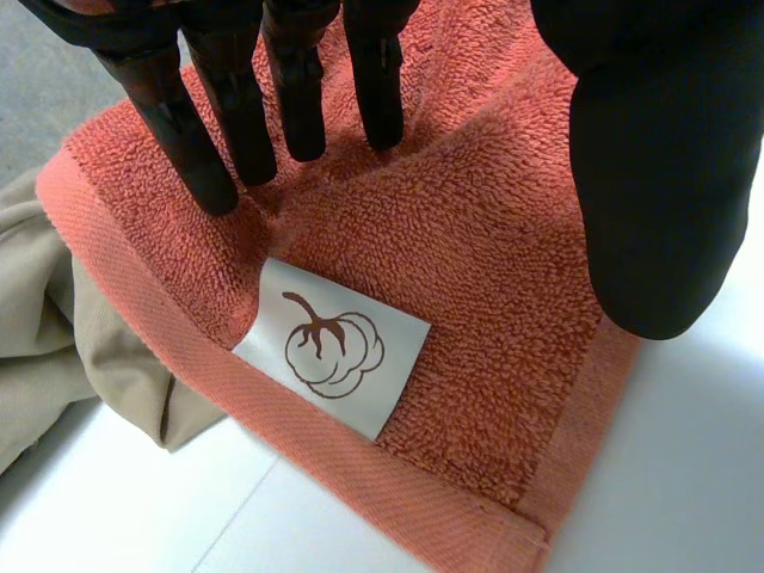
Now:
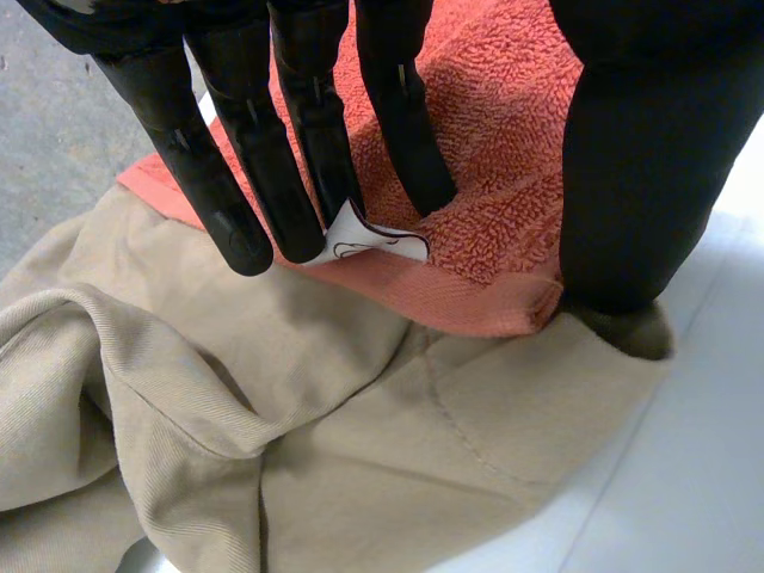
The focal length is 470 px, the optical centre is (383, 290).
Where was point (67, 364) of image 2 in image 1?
[39, 254]
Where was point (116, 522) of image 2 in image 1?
[59, 381]
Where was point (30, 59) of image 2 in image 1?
[22, 22]
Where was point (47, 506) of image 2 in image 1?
[8, 360]
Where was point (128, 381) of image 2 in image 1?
[83, 267]
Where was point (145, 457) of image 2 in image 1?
[88, 322]
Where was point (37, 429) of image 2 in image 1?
[11, 297]
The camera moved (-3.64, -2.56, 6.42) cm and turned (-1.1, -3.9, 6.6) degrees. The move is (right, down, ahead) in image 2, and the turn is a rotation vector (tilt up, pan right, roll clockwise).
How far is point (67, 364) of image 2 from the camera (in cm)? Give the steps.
In image 1: (39, 254)
Lens distortion: small
With the camera's turn undone = (39, 254) rotated by (1.1, 3.9, -6.6) degrees = (83, 283)
Parallax in y = 283 - 364 = -81 px
Pixels from centre = 283 - 290 = -7 px
Depth = (focal length * move down - pixels from centre * move ahead) / parallax = (470 * (-2.56) - (-7) * 6.42) / (-81) = (-1203.2 - (-44.94)) / (-81) = -1158.26 / (-81) = 14.3 cm
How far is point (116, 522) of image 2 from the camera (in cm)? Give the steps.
In image 1: (59, 381)
Lens distortion: small
With the camera's turn undone = (59, 381) rotated by (1.1, 3.9, -6.6) degrees = (117, 401)
Parallax in y = 401 - 522 = -121 px
Pixels from centre = 401 - 290 = 111 px
Depth = (focal length * move down - pixels from centre * move ahead) / parallax = (470 * (-2.56) - 111 * 6.42) / (-121) = (-1203.2 - 712.62) / (-121) = -1915.82 / (-121) = 15.8 cm
